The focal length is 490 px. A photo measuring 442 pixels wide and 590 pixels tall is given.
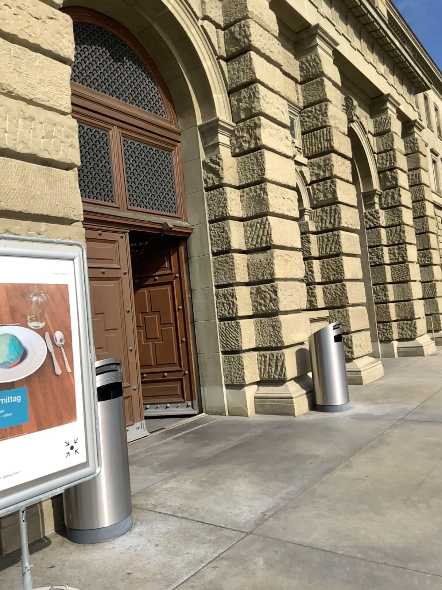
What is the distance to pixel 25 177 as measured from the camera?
405 cm

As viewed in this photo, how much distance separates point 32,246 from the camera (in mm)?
2756

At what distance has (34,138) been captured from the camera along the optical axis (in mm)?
4160

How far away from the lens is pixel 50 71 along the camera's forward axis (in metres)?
4.41

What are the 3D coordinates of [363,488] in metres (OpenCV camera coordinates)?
(1.14, 1.58, 3.86)

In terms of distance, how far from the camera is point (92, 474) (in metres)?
2.93

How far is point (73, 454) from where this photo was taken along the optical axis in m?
2.80

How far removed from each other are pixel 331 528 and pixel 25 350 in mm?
2351

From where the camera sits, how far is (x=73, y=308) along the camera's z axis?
114 inches

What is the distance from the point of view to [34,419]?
8.64ft

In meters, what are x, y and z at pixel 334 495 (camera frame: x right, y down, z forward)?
(0.89, 1.62, 3.83)

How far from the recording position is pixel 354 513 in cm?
350

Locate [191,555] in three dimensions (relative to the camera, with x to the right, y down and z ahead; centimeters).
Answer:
(-18, 168, 307)

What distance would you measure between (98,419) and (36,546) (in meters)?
1.16
